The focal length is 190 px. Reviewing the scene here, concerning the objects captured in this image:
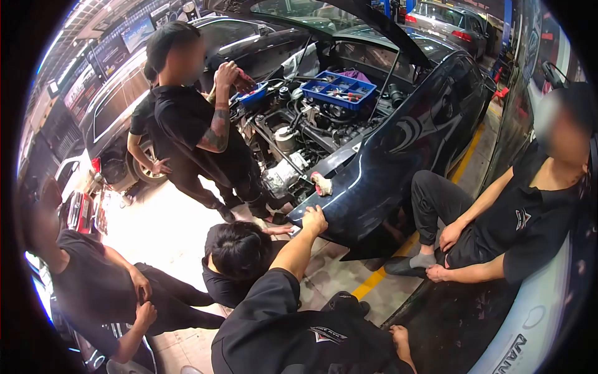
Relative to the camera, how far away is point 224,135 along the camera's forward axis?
679mm

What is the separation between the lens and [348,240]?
86.4 cm

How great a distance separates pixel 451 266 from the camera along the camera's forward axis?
58.1 centimetres

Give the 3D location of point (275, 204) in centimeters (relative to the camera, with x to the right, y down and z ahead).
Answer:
(-26.6, 17.4, 142.6)

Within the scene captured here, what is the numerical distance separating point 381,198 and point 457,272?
0.86 m

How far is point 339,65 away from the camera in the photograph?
157.4 cm

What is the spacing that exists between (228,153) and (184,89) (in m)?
0.39

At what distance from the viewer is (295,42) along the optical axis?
7.449ft

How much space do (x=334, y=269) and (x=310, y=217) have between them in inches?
37.26

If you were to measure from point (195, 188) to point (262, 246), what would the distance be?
3.493ft

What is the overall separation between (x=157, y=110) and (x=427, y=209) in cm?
111.0

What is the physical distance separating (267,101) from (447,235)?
1.54 m

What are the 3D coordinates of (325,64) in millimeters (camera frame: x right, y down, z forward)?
(140, -1134, 1583)

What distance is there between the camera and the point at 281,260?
0.41 metres

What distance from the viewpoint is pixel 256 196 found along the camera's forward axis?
1186mm

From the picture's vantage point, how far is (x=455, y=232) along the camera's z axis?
58.5cm

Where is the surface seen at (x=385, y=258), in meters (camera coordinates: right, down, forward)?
(0.436, 0.447, 0.991)

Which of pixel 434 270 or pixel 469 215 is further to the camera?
pixel 434 270

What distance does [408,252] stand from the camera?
1.33m
